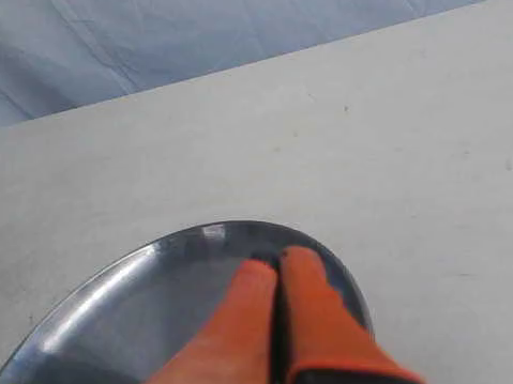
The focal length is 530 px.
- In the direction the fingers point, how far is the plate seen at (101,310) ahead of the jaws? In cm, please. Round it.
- about 24 cm
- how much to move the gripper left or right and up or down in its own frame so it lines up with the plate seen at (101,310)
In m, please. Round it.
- 0.13 m left, 0.18 m down
